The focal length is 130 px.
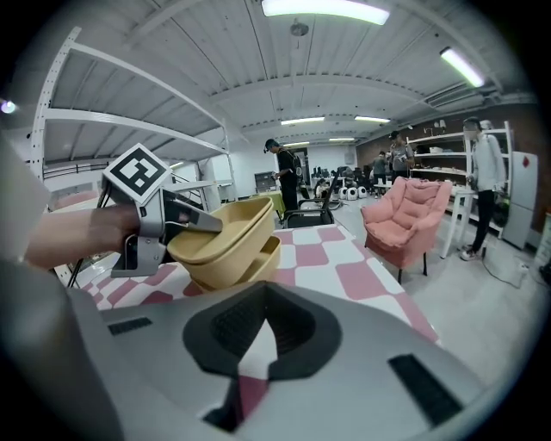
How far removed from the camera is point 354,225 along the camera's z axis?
216.7 cm

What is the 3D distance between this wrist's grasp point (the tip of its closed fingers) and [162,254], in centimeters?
14.0

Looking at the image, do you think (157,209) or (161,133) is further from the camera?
(161,133)

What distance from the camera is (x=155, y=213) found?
0.403 ft

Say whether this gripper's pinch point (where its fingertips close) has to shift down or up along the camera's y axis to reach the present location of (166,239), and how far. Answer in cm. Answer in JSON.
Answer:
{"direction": "up", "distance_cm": 2.5}

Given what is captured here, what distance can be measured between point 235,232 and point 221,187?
5596mm

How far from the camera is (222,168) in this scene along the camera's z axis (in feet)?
16.304

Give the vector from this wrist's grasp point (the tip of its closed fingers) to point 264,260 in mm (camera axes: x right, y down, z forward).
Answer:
(-1, 29, 151)

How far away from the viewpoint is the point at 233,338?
65 mm

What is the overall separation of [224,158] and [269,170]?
1924 mm

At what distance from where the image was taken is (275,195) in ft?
8.192

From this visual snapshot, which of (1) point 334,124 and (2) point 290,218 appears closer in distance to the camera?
(2) point 290,218

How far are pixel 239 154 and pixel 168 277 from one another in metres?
5.683

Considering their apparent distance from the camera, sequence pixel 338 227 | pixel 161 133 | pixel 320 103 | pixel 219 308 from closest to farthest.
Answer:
pixel 219 308 → pixel 338 227 → pixel 161 133 → pixel 320 103

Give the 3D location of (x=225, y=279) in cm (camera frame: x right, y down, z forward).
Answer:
(-4.8, 6.6, 13.4)

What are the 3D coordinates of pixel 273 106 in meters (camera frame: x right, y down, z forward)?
(0.127, -2.999, 2.781)

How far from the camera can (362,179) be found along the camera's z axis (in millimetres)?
4655

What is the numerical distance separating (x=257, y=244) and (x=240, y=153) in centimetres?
573.3

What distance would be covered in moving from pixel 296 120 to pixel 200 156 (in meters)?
2.919

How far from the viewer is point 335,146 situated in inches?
196.54

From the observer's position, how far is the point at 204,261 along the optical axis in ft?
0.379

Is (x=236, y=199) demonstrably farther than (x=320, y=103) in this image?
No

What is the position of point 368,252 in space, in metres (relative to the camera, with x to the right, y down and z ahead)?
(0.208, 0.068, 0.230)

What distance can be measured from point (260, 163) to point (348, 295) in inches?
219.79

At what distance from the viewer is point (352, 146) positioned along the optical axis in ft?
16.209

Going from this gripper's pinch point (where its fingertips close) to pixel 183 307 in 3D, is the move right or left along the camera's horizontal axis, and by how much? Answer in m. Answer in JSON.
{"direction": "left", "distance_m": 0.040}

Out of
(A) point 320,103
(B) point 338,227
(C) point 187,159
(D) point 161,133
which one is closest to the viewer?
(B) point 338,227
